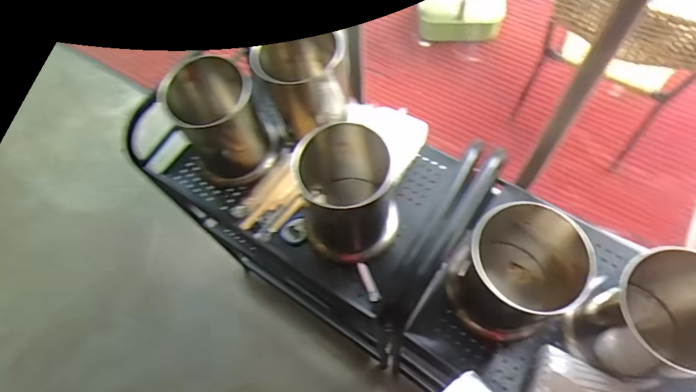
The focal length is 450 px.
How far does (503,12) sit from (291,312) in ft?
4.114

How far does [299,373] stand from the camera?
1219 millimetres

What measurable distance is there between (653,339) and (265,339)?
3.046 ft

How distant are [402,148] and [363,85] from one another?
0.409 m

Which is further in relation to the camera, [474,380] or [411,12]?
[411,12]

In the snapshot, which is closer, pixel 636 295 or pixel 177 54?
pixel 636 295

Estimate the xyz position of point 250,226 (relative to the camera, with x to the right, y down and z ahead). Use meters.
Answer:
(-0.163, 0.051, 0.743)

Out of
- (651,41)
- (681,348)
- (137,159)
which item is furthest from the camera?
(651,41)

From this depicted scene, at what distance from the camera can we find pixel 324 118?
74.8 centimetres

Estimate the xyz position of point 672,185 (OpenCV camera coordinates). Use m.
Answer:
(0.980, -0.032, 1.343)

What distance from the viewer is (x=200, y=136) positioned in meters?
0.711

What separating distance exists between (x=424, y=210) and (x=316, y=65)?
0.976 feet

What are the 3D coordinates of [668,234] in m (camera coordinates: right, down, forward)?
(0.964, 0.115, 1.342)

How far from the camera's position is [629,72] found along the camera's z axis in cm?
115.2

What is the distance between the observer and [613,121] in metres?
1.345

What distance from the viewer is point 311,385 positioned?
47.67 inches

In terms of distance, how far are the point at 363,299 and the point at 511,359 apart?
0.723 ft

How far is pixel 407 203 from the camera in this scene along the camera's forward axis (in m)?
0.738

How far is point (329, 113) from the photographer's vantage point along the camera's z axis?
0.745 m

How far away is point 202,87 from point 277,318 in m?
0.787

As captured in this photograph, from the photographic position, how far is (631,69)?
1155mm

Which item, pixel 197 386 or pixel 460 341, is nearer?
pixel 460 341

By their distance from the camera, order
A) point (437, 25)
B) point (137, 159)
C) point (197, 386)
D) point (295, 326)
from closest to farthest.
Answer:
1. point (137, 159)
2. point (197, 386)
3. point (295, 326)
4. point (437, 25)
